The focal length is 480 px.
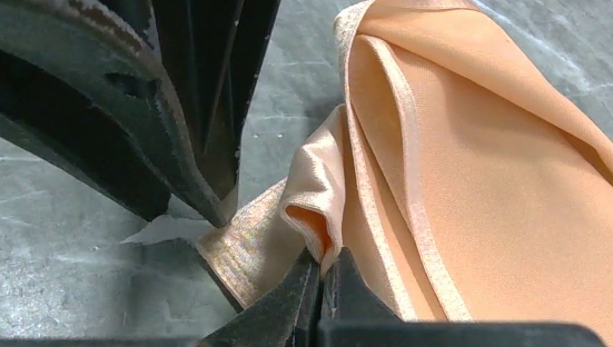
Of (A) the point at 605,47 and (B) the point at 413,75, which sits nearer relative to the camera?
(B) the point at 413,75

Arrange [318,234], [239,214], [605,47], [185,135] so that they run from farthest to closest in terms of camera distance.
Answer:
[605,47] > [239,214] > [318,234] > [185,135]

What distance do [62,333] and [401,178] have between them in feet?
0.378

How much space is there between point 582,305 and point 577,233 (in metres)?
0.026

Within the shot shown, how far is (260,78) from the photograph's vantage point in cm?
20.1

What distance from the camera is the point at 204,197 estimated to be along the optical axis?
129 mm

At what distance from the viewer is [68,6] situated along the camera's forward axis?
5.7cm

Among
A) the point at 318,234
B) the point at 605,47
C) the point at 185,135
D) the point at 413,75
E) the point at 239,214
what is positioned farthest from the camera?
the point at 605,47

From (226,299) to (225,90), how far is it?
64 mm

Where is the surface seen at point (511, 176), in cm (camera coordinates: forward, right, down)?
(17.7, 7.8, 0.1)

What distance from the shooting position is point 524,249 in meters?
0.164

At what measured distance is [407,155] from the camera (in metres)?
0.171

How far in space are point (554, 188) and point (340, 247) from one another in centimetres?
9.1

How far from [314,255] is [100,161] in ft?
0.195

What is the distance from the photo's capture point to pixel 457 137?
18.3cm

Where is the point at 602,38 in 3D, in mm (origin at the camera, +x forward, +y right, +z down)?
(240, 154, -70)

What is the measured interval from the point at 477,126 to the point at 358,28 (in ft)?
0.197

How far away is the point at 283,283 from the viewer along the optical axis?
11.1 cm

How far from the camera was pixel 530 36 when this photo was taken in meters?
0.234

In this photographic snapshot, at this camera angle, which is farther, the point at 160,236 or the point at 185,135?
the point at 160,236

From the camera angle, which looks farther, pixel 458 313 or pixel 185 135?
pixel 458 313

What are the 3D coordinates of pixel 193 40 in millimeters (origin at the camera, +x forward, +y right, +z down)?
(114, -25, -30)

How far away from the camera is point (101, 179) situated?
0.128 metres
